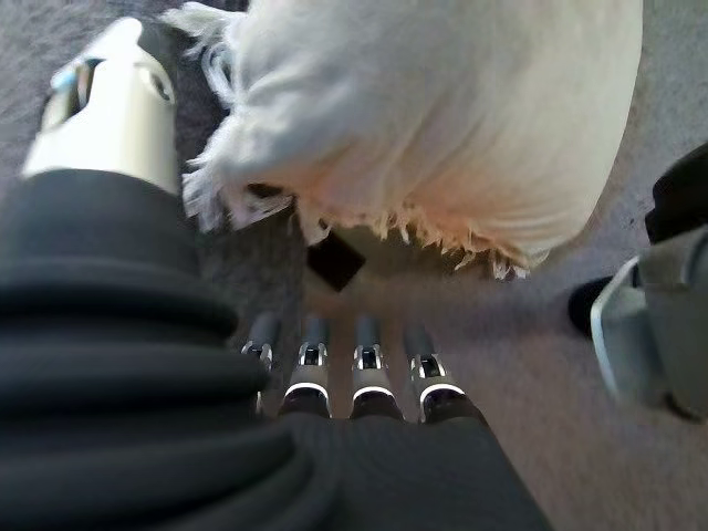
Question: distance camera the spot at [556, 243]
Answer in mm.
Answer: 370 mm.

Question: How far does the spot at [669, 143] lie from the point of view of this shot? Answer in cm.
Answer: 33.5 cm.

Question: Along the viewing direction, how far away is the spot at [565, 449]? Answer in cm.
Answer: 36.8 cm.

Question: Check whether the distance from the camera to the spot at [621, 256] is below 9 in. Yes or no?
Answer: No.

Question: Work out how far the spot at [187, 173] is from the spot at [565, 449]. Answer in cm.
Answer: 44.9 cm.

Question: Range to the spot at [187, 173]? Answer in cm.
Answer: 19.0 cm.

